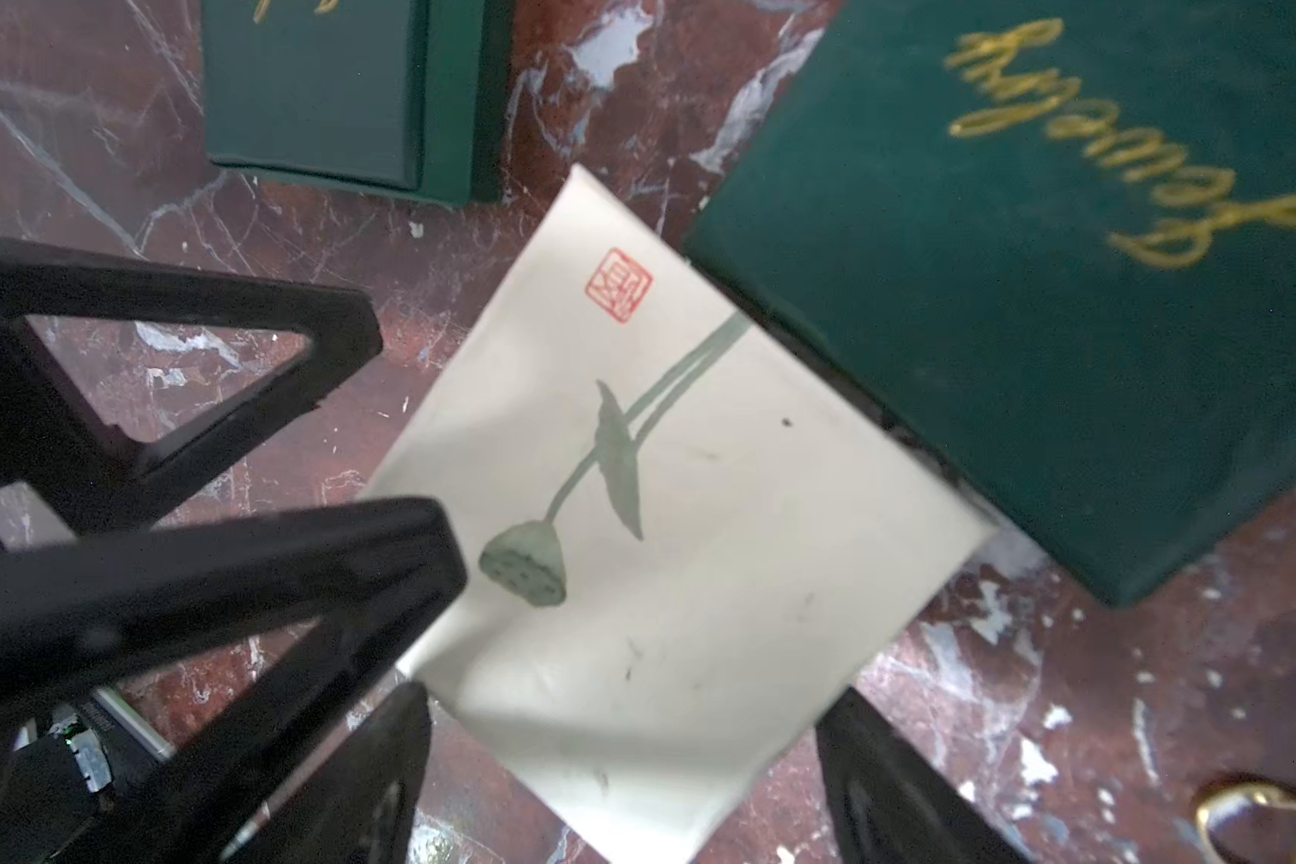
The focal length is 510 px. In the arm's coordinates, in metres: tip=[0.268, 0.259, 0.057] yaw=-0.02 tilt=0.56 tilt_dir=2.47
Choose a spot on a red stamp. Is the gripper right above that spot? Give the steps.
Red stamp: pixel (622, 281)
Spot straight below the gripper: (621, 704)
Gap right in the image ≈ 0.000 m
Gap up in the image ≈ 0.071 m
Image right, in the arm's axes = (cos(yaw), sin(yaw)) = (cos(-0.02), sin(-0.02)) = (1.000, -0.020)
Image up, in the arm's axes = (-sin(yaw), cos(yaw)) = (0.020, 1.000)
Move = gap right · image right + gap up · image up = 0.000 · (1.000, -0.020) + 0.071 · (0.020, 1.000) = (0.001, 0.071) m
New position = tip + move = (0.268, 0.259) + (0.001, 0.071) = (0.269, 0.330) m
Distance to move = √(0.001² + 0.071²) = 0.071 m
Lined up (within 0.02 m)? 0.071 ≥ 0.02, so no
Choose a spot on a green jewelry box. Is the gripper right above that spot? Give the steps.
Green jewelry box: pixel (356, 54)
Spot straight below the gripper: (621, 704)
Gap right in the image ≈ -0.074 m
Gap up in the image ≈ 0.124 m
Image right, in the arm's axes = (cos(yaw), sin(yaw)) = (cos(-0.02), sin(-0.02)) = (1.000, -0.020)
Image up, in the arm's axes = (-sin(yaw), cos(yaw)) = (0.020, 1.000)
Move = gap right · image right + gap up · image up = -0.074 · (1.000, -0.020) + 0.124 · (0.020, 1.000) = (-0.072, 0.125) m
New position = tip + move = (0.268, 0.259) + (-0.072, 0.125) = (0.196, 0.384) m
Distance to move = √((-0.072)² + 0.125²) = 0.144 m
Lined up (within 0.02 m)? 0.144 ≥ 0.02, so no
